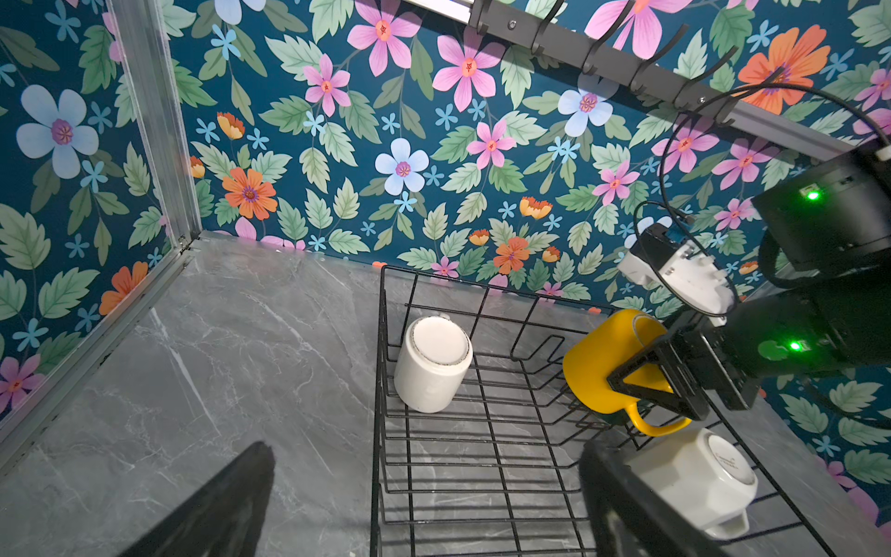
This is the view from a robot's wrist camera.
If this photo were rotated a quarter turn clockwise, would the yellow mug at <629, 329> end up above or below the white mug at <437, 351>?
below
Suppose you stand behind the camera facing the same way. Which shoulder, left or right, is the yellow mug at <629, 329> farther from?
left
